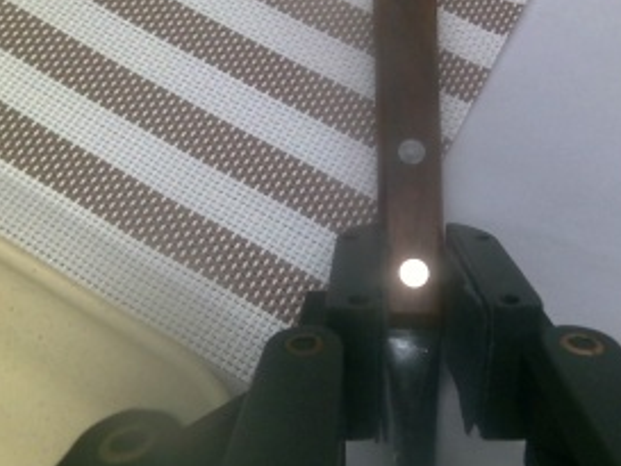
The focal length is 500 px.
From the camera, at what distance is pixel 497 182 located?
11.0 centimetres

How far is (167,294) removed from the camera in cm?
10.8

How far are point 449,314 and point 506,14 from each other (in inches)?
3.38

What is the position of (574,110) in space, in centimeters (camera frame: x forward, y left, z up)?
(11.4, -6.4, 3.0)

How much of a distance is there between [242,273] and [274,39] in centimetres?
5.9

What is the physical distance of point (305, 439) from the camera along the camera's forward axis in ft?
0.165

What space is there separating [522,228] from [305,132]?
0.178 ft

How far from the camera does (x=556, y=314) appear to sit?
0.333ft

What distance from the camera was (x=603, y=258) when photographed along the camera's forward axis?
104mm

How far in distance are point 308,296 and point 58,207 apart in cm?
6.5

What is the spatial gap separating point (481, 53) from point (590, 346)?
84 mm

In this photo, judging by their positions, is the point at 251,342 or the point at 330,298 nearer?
the point at 330,298

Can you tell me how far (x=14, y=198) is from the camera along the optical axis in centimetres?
11.6

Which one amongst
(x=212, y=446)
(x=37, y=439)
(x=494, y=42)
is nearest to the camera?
(x=212, y=446)

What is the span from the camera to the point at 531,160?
0.111m

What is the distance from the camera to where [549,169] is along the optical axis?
110 mm

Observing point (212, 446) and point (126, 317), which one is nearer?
point (212, 446)

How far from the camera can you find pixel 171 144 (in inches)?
4.65

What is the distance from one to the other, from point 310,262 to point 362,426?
4.2 centimetres

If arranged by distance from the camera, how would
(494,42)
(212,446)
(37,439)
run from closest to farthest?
(212,446), (37,439), (494,42)

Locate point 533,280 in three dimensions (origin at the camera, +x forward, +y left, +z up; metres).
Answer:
(0.104, -0.049, -0.011)

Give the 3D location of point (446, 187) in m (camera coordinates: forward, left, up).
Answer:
(0.111, -0.031, 0.010)

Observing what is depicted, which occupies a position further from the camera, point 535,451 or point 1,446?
point 1,446
